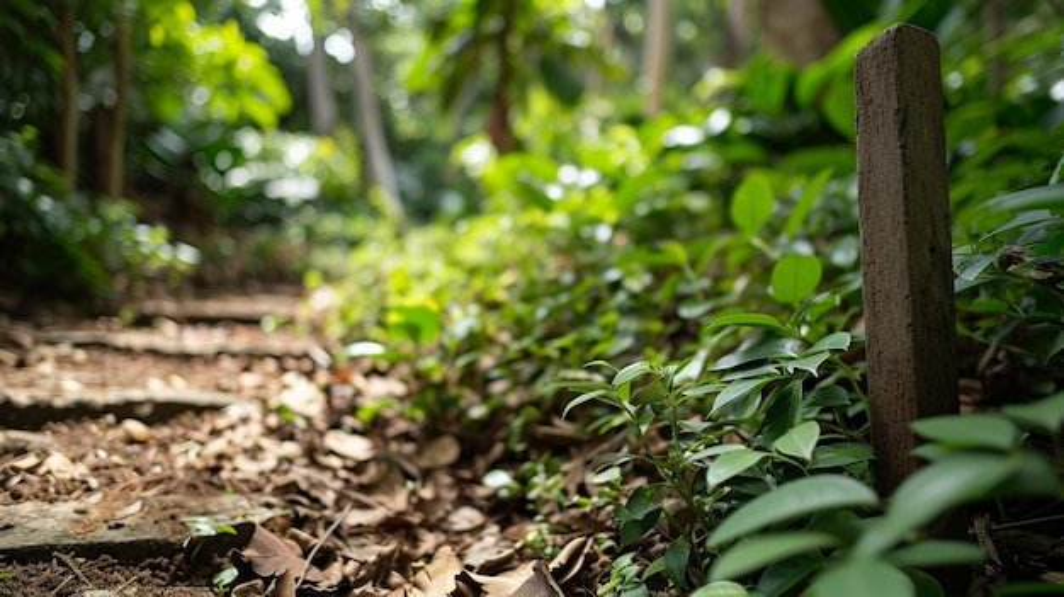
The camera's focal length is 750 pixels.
<question>how far the slender tree trunk near 374,128 from the broad green leaf near 794,504
(in millimetres)</question>
<answer>I'd say 4186 mm.</answer>
<question>In terms of depth, which comes first from the camera: the broad green leaf near 794,504 or the slender tree trunk near 374,128?</question>
<answer>The broad green leaf, by the look of it.</answer>
<question>The weathered wooden stake is how far from the camera in millimetres?</question>
<answer>That's 626 mm.</answer>
<question>distance pixel 544,233 and the weathered wooden stake near 905,242
(in millimetres)</question>
<answer>1121 mm</answer>
<question>From pixel 915,279, how far is pixel 932,136 in millimetres?</question>
<answer>Around 125 mm, point to point.</answer>
<question>depth of pixel 932,136
(in millimetres)</question>
<answer>The camera is 640 mm from pixel 932,136.</answer>
<question>Along the viewing direction, how far away is pixel 915,279 in millimetres?</question>
<answer>That's 626 mm.</answer>
<question>is pixel 544,233 closer than 4000 mm to the camera
Return a boolean.</question>
<answer>True</answer>
